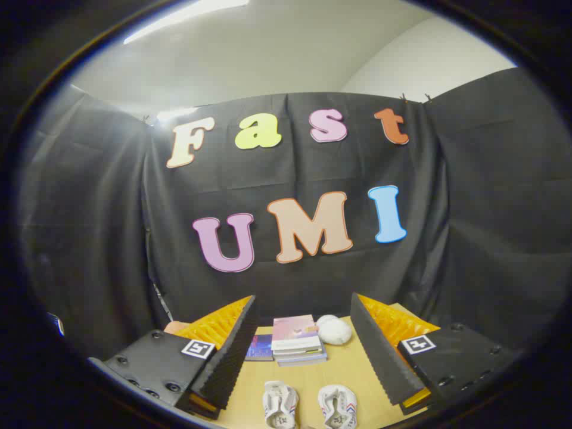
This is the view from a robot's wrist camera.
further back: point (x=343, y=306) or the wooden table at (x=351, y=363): Point (x=343, y=306)
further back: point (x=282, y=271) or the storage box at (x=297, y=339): Point (x=282, y=271)
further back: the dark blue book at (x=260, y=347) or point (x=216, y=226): Point (x=216, y=226)
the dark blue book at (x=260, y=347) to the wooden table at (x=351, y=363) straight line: 336 millimetres
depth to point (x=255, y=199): 922 millimetres
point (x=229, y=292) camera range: 887 millimetres
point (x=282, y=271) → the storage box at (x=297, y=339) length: 405 millimetres
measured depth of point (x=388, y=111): 971 millimetres
